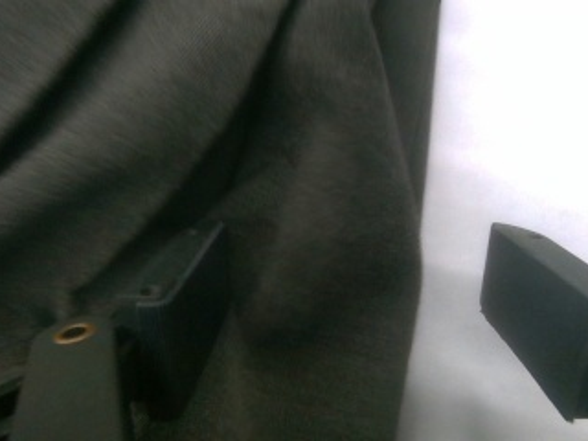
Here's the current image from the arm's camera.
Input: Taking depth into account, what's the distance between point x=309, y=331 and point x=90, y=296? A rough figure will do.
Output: 7 cm
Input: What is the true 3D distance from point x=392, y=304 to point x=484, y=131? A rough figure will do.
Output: roughly 8 cm
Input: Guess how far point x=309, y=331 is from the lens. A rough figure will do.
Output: Point x=309, y=331 sits about 11 cm away.
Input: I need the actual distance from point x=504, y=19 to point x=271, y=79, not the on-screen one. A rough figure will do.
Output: 10 cm
